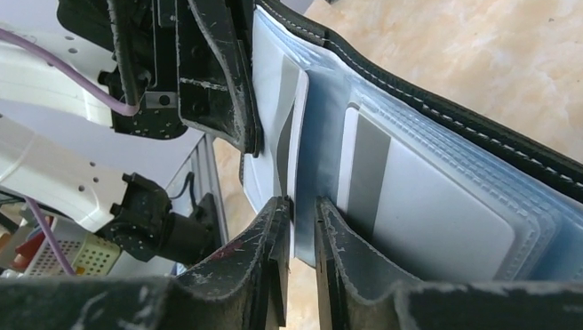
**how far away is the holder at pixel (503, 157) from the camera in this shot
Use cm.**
About 9.8 centimeters.

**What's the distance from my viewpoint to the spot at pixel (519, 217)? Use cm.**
Maybe 9.4 centimeters.

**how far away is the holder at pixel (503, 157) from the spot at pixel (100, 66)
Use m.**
Just about 0.311 meters.

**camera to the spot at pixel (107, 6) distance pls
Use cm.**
Depth: 26.7 centimeters.

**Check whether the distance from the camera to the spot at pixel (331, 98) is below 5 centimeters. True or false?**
False.

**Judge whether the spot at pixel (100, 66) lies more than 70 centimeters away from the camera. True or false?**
False.

